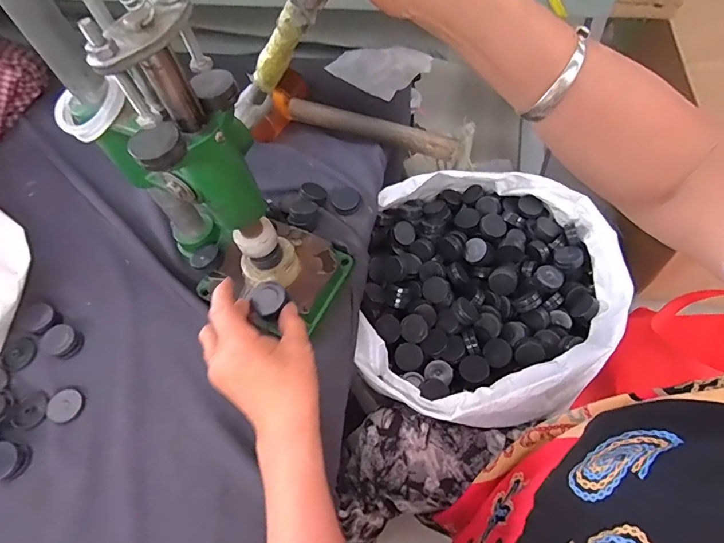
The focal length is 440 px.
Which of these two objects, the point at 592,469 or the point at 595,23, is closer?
the point at 592,469

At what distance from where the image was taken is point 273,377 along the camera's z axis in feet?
1.126

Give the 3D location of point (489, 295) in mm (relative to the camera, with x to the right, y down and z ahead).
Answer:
(163, 31, 549)

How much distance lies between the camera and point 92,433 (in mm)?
443

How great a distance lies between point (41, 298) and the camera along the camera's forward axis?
0.521 meters

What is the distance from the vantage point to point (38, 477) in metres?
0.428

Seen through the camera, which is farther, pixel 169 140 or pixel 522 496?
pixel 522 496

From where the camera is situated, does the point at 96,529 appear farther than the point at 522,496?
Yes

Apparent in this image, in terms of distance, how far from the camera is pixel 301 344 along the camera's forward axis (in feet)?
1.212

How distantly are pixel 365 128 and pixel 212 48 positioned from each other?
0.320 meters

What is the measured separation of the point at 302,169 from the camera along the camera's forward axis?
0.585 m

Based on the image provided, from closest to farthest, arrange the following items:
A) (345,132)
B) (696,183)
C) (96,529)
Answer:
1. (696,183)
2. (96,529)
3. (345,132)

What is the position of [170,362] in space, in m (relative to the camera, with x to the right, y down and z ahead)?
(-0.199, 0.096, 0.472)

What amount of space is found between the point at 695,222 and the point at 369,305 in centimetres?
33.8

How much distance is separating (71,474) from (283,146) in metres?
0.433

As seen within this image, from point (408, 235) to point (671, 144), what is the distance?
1.151 feet

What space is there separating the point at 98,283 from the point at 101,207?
0.109 m

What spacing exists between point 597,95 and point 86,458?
1.719 feet

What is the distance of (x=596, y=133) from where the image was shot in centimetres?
27.9

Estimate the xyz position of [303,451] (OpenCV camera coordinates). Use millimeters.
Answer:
(-43, 134, 332)

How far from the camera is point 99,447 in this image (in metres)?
0.434

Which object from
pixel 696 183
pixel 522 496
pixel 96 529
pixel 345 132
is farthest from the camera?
pixel 345 132

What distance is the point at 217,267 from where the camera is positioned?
0.492 meters
